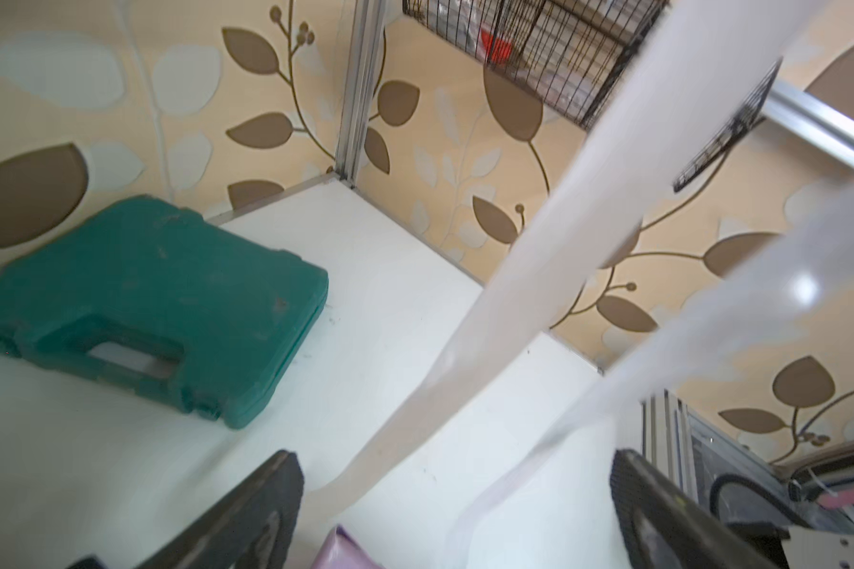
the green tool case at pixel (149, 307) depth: 30.5 centimetres.
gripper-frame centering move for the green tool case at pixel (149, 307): 29.5 centimetres left; 6.7 centimetres down.
